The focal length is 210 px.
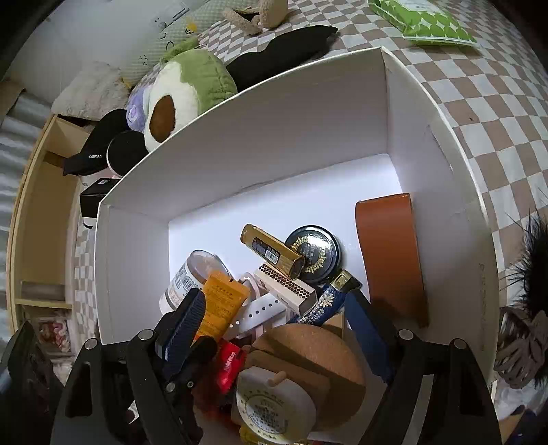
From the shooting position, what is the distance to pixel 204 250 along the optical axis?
24.6cm

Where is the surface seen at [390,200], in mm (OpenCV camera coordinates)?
(85, -26, 138)

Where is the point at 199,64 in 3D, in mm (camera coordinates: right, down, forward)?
(-95, -214, 188)

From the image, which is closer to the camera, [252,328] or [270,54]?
[252,328]

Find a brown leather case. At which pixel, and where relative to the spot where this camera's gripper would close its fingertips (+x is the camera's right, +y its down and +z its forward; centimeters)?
(390, 260), offset (8.3, -1.8, 0.9)

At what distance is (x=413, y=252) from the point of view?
0.13 meters

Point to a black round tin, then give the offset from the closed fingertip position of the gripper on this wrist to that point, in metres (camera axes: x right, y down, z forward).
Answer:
(315,252), offset (0.030, -0.023, 0.037)

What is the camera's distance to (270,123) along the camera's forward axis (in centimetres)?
12.7

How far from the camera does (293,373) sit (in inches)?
4.29

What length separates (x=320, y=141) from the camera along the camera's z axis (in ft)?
0.50

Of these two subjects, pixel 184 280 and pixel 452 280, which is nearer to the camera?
pixel 452 280

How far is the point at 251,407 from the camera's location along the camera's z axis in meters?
0.10

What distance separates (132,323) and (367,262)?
0.877 feet

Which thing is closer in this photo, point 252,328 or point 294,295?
point 294,295

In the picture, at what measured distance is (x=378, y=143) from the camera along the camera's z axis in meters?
0.15

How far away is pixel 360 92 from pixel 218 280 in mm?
174

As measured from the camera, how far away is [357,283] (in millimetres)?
158

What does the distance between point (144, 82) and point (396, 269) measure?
37.39 inches
